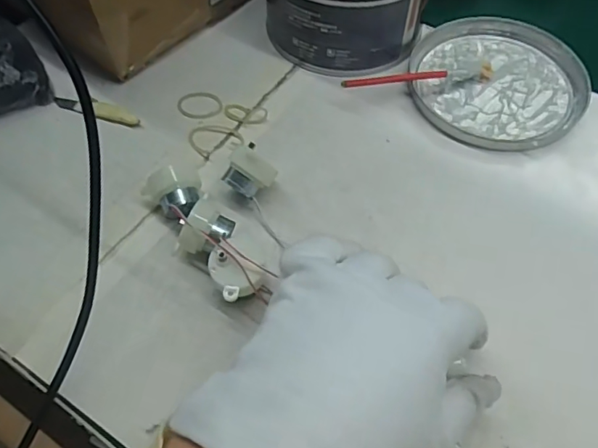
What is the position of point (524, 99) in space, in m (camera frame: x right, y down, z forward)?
(0.170, -0.094, 0.395)

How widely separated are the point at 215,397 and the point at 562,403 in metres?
0.194

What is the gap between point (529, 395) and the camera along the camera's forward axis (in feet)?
0.905

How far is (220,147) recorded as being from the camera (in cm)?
36.9

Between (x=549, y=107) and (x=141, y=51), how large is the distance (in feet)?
1.007

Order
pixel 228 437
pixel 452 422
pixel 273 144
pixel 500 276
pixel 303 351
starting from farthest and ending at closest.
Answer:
1. pixel 273 144
2. pixel 500 276
3. pixel 452 422
4. pixel 303 351
5. pixel 228 437

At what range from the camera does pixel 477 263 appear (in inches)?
12.49

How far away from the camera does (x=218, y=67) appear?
413mm

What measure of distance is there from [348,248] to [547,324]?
0.127 meters

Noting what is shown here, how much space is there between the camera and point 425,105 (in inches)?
15.36

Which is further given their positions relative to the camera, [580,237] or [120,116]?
[120,116]

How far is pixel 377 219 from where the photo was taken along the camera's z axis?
13.24 inches

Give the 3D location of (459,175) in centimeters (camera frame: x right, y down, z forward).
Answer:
(10.9, -3.3, 35.6)

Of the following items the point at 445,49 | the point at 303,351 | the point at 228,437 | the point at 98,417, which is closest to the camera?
the point at 228,437

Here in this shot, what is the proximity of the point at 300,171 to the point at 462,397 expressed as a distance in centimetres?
18.2

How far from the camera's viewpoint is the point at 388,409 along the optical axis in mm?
187

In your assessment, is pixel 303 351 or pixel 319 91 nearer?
pixel 303 351

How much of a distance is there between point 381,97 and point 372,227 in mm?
118

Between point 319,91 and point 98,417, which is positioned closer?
point 98,417

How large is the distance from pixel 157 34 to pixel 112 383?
10.08 inches

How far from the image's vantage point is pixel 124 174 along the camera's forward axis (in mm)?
346

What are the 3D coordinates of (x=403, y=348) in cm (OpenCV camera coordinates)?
(4.0, 4.7, 19.9)

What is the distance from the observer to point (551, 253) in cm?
32.1
